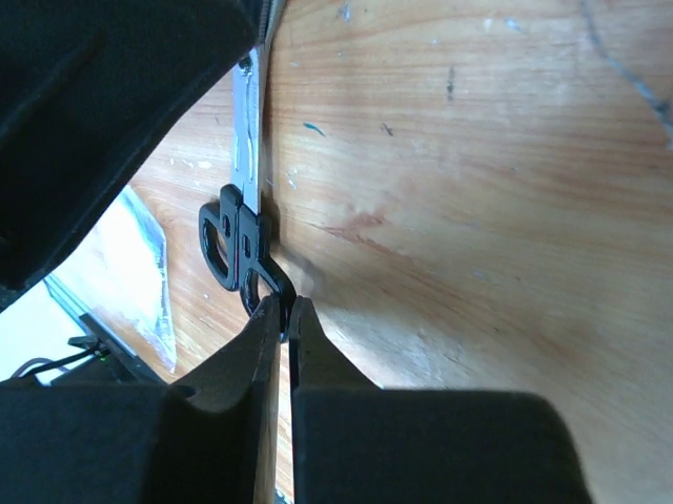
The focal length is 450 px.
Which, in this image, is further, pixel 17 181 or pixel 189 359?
pixel 189 359

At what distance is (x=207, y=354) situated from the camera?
0.846 ft

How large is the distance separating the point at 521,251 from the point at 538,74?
0.034 m

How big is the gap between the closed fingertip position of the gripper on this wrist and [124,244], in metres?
0.171

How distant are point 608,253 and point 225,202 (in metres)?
0.113

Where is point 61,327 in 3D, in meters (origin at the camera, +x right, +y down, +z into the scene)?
(-0.437, 0.120, 0.688)

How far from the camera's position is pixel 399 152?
103 millimetres

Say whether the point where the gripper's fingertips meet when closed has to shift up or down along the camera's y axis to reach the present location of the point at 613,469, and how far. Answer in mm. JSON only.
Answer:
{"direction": "down", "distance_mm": 28}

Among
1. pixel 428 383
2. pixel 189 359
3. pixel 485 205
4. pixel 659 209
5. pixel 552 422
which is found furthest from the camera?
pixel 189 359

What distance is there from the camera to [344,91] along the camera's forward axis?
4.16 inches

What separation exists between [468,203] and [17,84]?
0.091m

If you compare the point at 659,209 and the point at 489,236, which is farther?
the point at 489,236

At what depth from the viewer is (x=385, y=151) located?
105 millimetres

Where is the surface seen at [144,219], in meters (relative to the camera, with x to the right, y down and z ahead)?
(-0.099, -0.017, 0.228)

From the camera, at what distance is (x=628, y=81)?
0.069 meters

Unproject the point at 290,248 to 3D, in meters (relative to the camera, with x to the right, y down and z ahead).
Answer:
(-0.015, -0.001, 0.150)

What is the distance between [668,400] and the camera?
0.085m

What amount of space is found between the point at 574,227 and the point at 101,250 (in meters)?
0.330

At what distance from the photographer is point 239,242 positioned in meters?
0.154

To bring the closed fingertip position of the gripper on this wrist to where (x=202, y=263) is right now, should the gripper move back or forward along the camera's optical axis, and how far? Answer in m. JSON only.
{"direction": "forward", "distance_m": 0.059}

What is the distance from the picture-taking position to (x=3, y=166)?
0.278 feet

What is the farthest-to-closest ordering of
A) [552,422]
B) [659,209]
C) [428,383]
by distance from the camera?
1. [428,383]
2. [659,209]
3. [552,422]

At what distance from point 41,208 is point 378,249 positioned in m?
0.080

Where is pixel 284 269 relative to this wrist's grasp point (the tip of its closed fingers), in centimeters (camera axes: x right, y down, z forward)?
(-0.3, -1.3, 1.0)

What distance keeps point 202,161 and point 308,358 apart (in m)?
0.103

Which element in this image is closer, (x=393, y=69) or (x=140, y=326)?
(x=393, y=69)

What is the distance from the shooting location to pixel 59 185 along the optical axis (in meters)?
0.093
